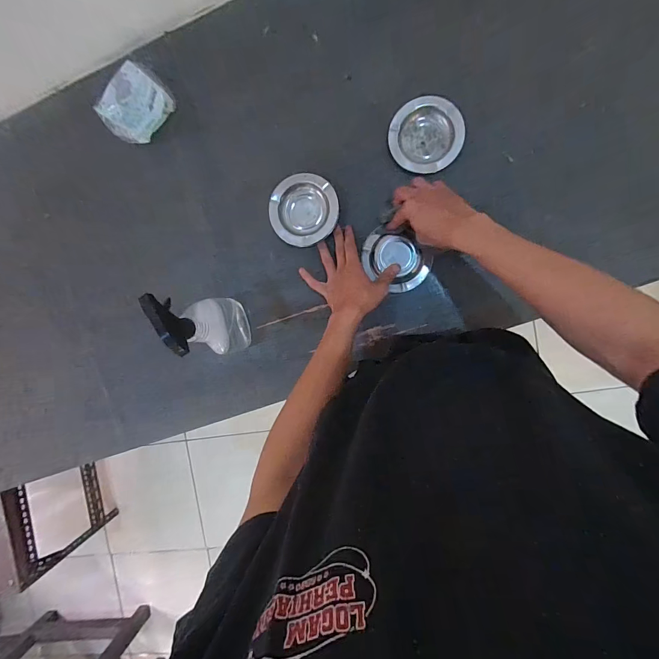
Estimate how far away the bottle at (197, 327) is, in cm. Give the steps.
Edge pixels: (147, 319), (250, 324)
Real span ≈ 15.8 cm
Span in pixels = √((250 - 147)² + (324 - 319)²) = 103 px
Focal length ≈ 350 px
Distance from the camera = focal length · real span / span in pixels = 350 · 15.8 / 103 = 53.7 cm
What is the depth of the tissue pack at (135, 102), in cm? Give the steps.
Edge pixels: (157, 78), (112, 134)
Real span ≈ 12.5 cm
Span in pixels = √((157 - 112)² + (134 - 78)²) = 72 px
Distance from the camera = focal length · real span / span in pixels = 350 · 12.5 / 72 = 60.8 cm
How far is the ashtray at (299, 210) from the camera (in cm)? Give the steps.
Edge pixels: (303, 172), (303, 247)
Real span ≈ 12.9 cm
Span in pixels = 247 - 172 = 75 px
Distance from the camera = focal length · real span / span in pixels = 350 · 12.9 / 75 = 60.2 cm
